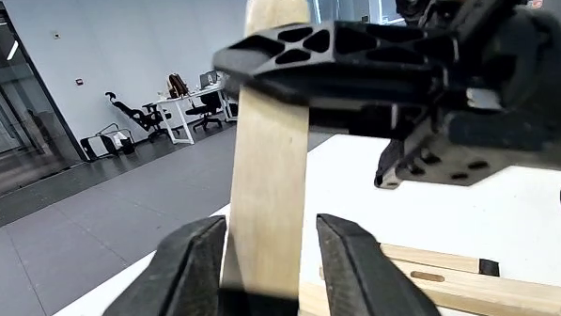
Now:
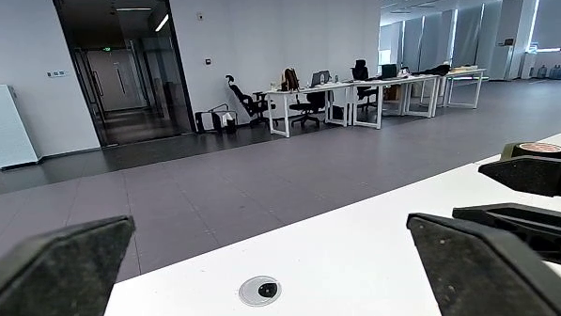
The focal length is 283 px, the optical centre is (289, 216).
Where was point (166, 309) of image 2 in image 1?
out of view
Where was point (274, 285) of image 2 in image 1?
hidden
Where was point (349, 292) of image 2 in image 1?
hidden
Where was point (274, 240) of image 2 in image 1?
hidden
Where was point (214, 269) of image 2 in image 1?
[98, 307]
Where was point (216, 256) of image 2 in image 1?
[100, 292]
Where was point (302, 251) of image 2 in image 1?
hidden
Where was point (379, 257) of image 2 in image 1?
hidden
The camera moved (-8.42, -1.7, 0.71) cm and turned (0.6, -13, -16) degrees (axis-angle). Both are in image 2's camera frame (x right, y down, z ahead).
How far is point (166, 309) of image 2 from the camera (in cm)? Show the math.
In image 1: out of view, so can't triangulate
Estimated depth ~ 39.2 cm
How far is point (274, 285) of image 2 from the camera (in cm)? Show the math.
In image 1: hidden, so can't triangulate
Estimated depth ~ 42.5 cm
